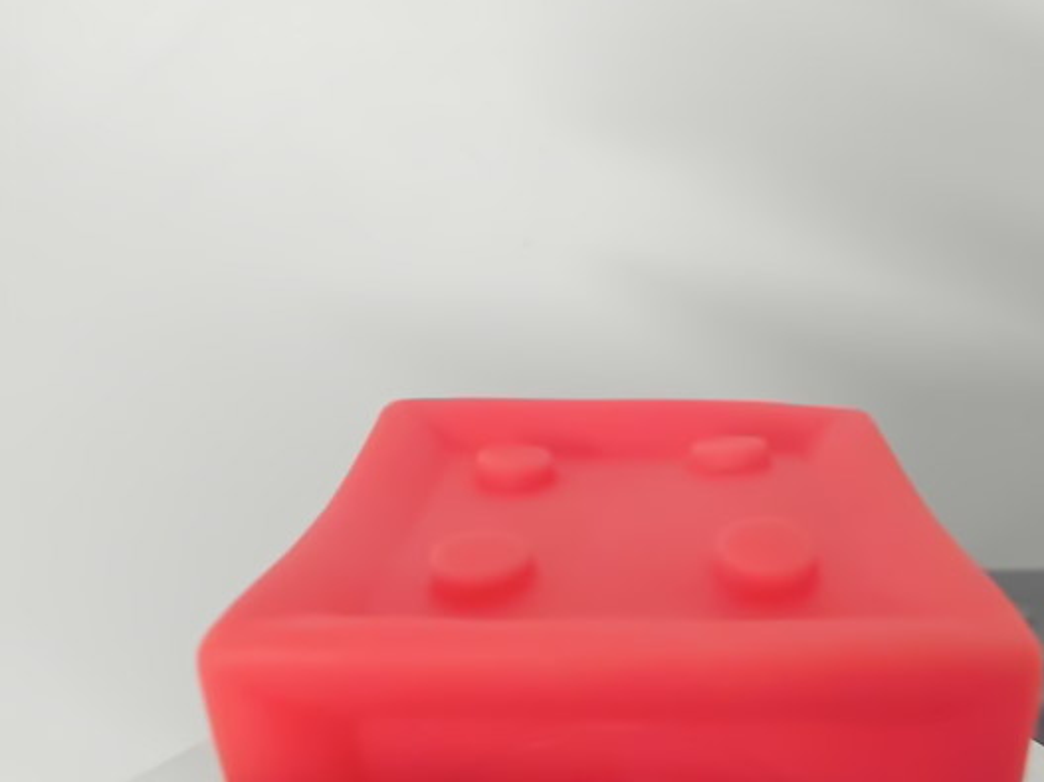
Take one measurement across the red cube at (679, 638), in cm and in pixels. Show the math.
True size ≈ 5.6 cm
Opposite edges: (208, 638), (1033, 638)
Apparent size = 1033 - 208 = 825 px
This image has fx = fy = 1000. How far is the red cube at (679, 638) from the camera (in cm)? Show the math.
Distance = focal length * true size / apparent size = 1000 * 5.6 / 825 = 6.8 cm
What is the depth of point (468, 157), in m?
0.219
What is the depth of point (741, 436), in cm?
10.0
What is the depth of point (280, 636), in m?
0.067
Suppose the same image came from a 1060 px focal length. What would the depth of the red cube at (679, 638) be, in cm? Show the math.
Distance = focal length * true size / apparent size = 1060 * 5.6 / 825 = 7.2 cm
